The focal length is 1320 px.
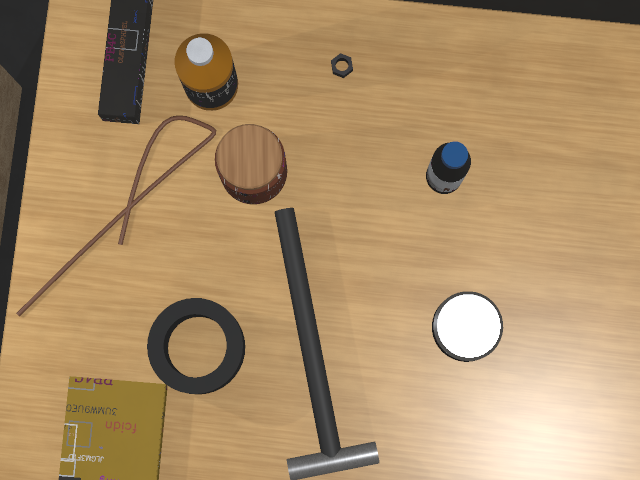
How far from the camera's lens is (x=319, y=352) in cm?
161.9

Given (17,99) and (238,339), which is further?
(17,99)

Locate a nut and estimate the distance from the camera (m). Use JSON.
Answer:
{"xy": [337, 60], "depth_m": 1.678}

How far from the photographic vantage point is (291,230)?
5.366 ft

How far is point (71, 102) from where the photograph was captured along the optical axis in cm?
168.3

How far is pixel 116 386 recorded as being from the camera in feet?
5.301

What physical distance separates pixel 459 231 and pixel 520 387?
0.680 feet

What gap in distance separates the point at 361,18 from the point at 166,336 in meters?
0.475

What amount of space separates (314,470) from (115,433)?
0.246 meters

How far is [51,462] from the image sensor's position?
1625 mm

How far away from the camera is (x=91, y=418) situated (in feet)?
5.285

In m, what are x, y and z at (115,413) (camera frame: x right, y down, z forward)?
(-0.249, 0.211, 1.612)

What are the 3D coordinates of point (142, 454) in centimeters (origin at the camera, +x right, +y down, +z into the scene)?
(-21.5, 26.0, 160.5)

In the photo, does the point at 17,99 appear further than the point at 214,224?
Yes

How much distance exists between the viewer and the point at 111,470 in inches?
63.10

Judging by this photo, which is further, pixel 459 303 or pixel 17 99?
pixel 17 99

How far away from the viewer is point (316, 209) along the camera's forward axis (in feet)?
5.459

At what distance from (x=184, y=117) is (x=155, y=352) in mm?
302
